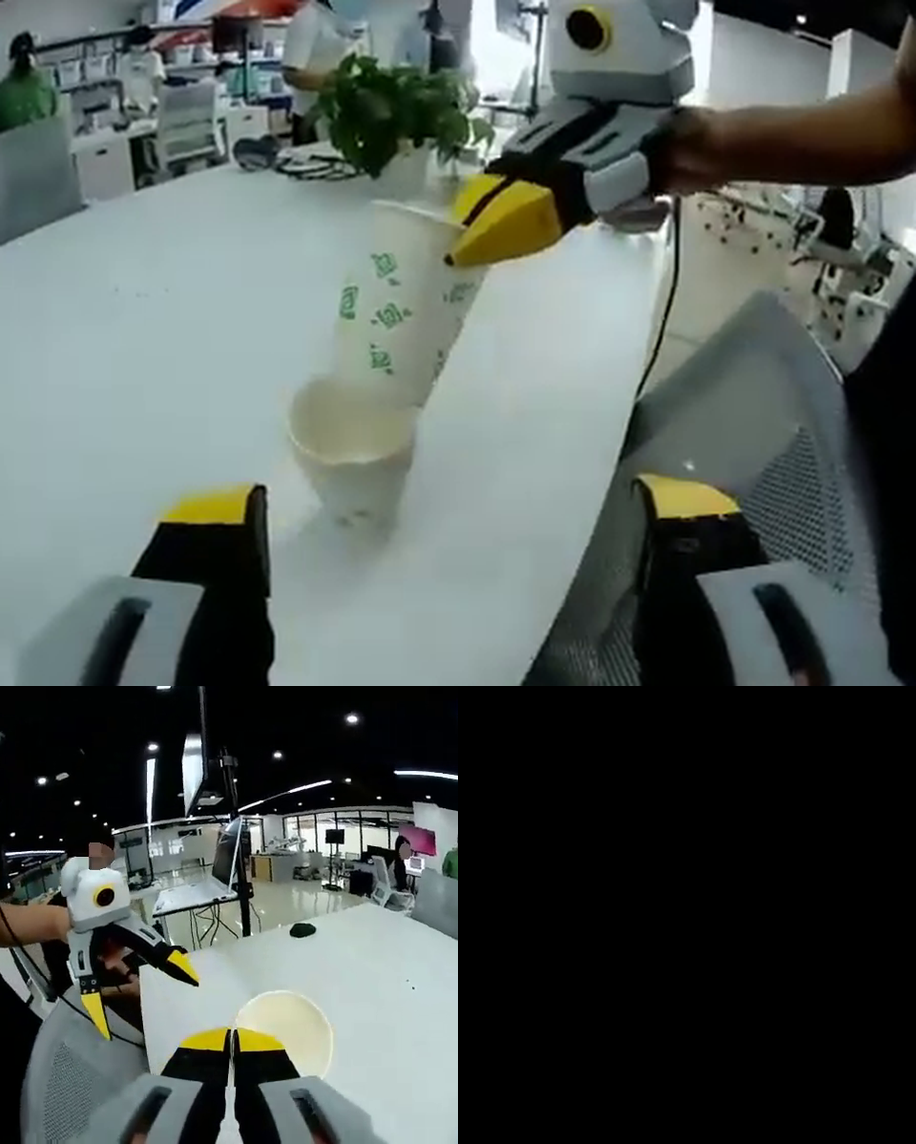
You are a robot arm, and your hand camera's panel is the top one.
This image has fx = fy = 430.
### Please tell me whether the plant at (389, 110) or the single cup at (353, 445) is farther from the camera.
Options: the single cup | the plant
the plant

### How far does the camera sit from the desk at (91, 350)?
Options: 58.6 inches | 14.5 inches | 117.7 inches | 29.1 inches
14.5 inches

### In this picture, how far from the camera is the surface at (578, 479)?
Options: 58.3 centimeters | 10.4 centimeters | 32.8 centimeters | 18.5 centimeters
32.8 centimeters

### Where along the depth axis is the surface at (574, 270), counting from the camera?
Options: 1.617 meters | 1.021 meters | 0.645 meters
0.645 meters

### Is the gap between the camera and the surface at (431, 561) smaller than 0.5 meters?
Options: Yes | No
Yes

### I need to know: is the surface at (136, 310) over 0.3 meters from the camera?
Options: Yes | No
Yes

